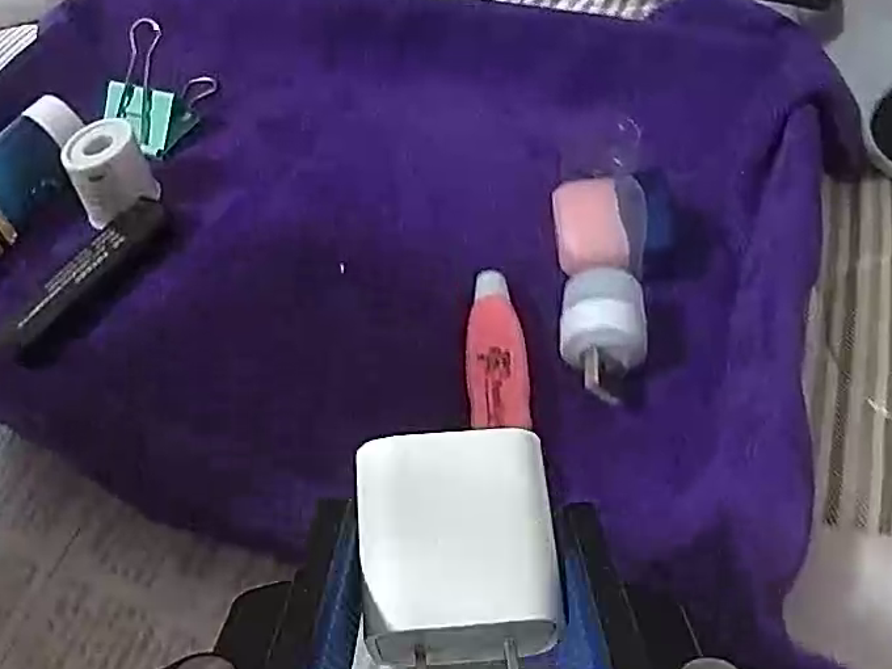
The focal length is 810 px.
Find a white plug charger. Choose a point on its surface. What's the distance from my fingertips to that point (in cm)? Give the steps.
Where the fingertips would meet: at (465, 541), depth: about 12.9 cm
White plug charger: at (455, 556), depth: about 10.4 cm
Forward = object depth - fingertip depth = 10.4 - 12.9 = -2.5 cm
Right of the fingertips: about -0.1 cm
Down from the fingertips: about -0.5 cm
Total distance = sqrt(forward^2 + right^2 + down^2) = sqrt((-2.5)^2 + (-0.1)^2 + (-0.5)^2) = 2.6 cm
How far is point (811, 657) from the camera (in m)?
0.134
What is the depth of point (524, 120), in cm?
29.2
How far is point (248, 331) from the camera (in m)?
0.242
